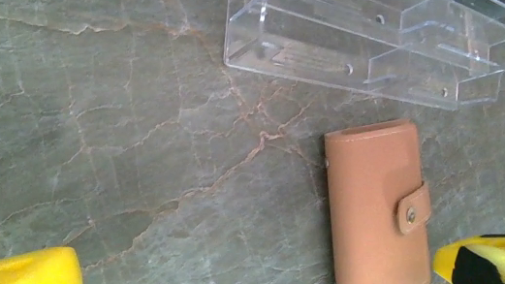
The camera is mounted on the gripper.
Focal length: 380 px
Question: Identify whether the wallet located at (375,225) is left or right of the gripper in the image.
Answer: Right

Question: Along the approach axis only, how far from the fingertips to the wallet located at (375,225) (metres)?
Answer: 0.098 metres

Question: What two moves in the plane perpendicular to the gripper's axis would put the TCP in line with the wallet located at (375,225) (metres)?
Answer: Right: 0.062 metres and down: 0.071 metres

